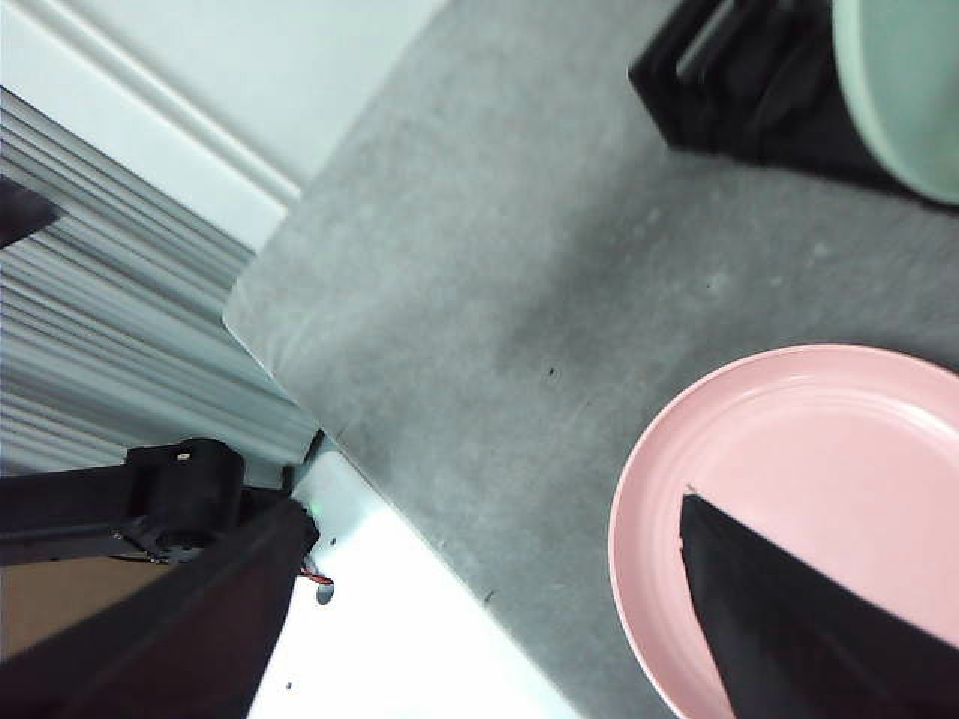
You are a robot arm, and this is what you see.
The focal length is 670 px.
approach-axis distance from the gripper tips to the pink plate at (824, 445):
8.2 inches
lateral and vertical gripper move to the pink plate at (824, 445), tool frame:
6.8 inches to the right, then 3.9 inches down
